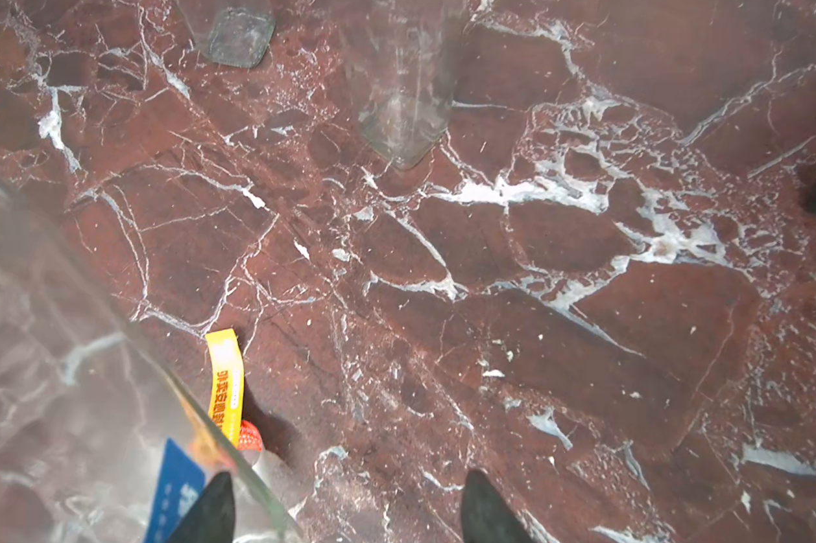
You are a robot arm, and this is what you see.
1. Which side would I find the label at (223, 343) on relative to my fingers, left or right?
left
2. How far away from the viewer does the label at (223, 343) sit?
289 mm
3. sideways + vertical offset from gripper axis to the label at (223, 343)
82 mm to the left / 96 mm down
